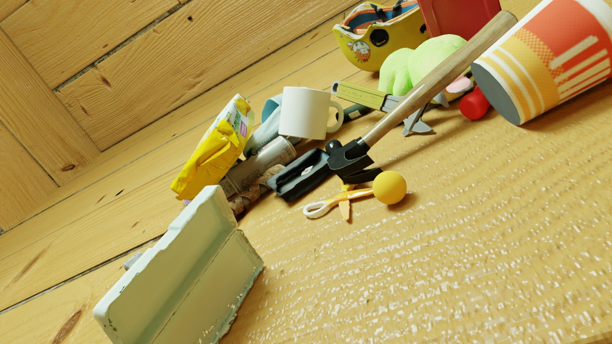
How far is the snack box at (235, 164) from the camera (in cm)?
91.4
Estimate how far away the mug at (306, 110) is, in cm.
84.2
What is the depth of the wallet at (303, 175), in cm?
71.8
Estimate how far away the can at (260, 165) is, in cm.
83.5
